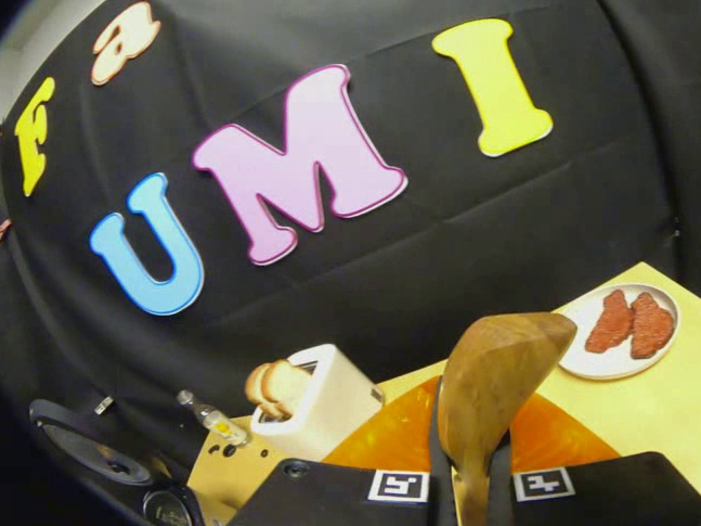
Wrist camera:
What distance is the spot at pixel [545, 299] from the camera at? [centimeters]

Approx. 68.4 cm

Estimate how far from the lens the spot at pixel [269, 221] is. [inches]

Approx. 26.1 in

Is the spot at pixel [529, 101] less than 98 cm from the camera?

Yes

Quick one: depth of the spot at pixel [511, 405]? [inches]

Approx. 3.2 in

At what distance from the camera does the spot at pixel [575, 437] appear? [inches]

Approx. 3.0 in

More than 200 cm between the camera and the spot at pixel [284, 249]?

No

